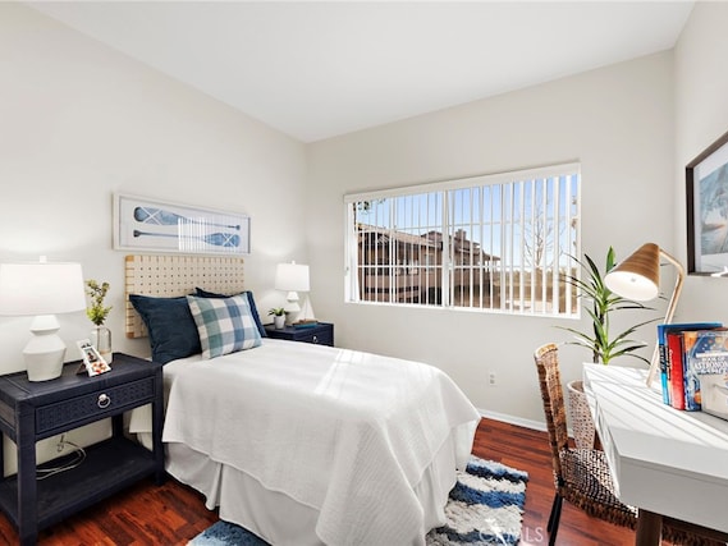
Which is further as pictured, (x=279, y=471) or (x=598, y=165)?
(x=598, y=165)

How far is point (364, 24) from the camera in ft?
7.07

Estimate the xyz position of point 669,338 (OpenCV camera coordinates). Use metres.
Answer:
(1.08, 0.23, 1.31)

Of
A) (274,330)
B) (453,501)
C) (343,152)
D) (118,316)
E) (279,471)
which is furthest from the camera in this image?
(343,152)

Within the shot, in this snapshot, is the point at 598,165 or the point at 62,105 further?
the point at 598,165

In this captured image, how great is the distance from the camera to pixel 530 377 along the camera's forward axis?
2.89 metres

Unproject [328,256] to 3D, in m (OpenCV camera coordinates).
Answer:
(-0.42, -0.19, 3.98)

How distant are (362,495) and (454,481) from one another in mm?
913

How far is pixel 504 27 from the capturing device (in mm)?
2208

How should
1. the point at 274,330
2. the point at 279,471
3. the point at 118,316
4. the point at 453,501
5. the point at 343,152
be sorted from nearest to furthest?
the point at 279,471
the point at 453,501
the point at 118,316
the point at 274,330
the point at 343,152

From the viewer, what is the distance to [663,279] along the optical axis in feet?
8.13

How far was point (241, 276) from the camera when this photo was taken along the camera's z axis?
3.25m

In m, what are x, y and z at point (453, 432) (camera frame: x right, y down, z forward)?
(0.53, 0.95, 2.13)

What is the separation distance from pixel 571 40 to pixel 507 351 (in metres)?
2.25

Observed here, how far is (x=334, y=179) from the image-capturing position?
12.9 ft

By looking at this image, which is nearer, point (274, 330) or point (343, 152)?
point (274, 330)

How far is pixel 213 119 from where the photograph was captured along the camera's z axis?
301 cm

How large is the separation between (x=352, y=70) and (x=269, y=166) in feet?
4.50

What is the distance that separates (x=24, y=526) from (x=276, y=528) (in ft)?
3.62

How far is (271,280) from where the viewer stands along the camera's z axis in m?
3.63

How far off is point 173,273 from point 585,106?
11.0ft

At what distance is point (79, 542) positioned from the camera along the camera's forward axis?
5.21 ft

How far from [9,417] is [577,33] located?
12.4ft
